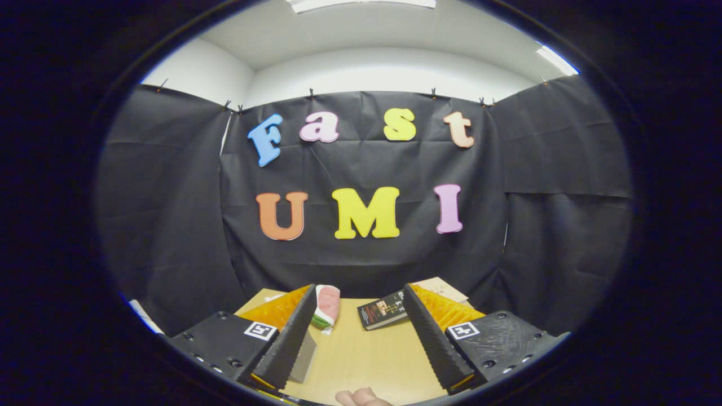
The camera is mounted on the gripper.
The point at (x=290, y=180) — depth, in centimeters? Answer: 97.8 centimeters
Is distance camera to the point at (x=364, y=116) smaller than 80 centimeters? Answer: no
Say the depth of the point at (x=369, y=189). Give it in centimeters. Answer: 98.1 centimeters
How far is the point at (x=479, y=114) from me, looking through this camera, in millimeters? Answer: 990 millimeters
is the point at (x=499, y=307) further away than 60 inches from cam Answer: no
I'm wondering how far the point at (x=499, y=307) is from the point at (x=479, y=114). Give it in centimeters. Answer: 160.0 centimeters
